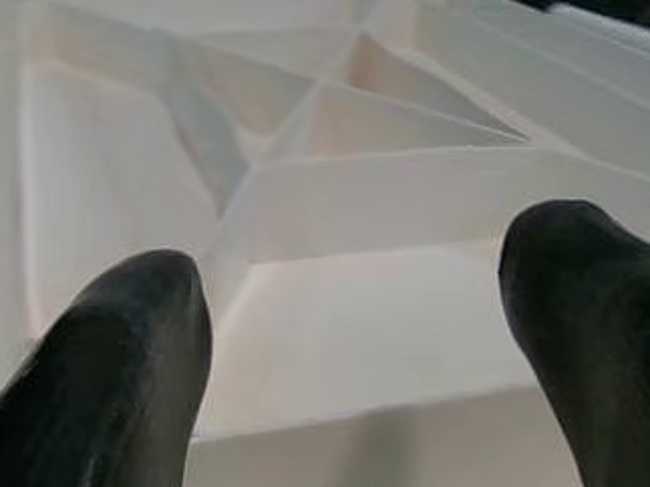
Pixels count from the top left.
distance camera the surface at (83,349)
0.072 meters
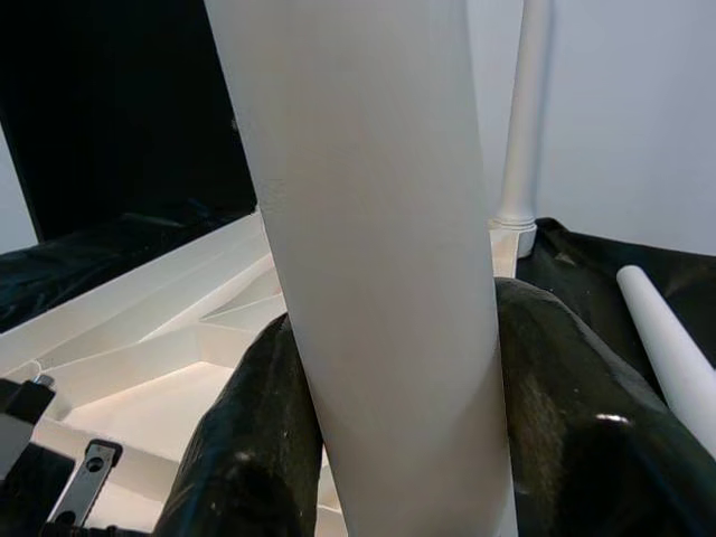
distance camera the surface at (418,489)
0.073 meters
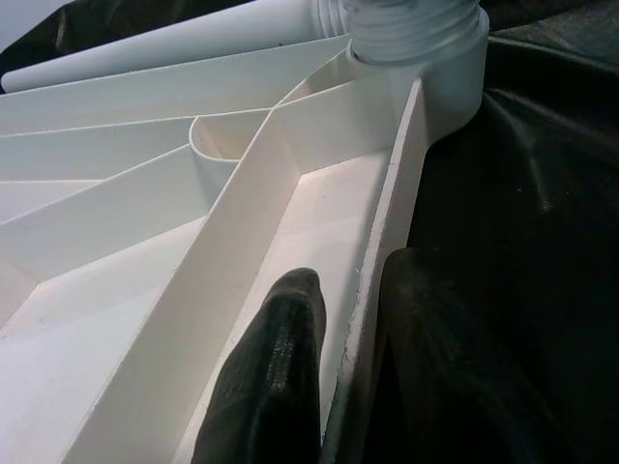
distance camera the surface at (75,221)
0.193 meters
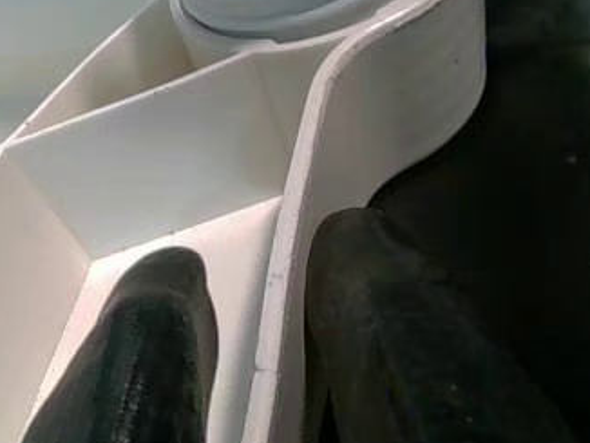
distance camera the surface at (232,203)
0.155 meters
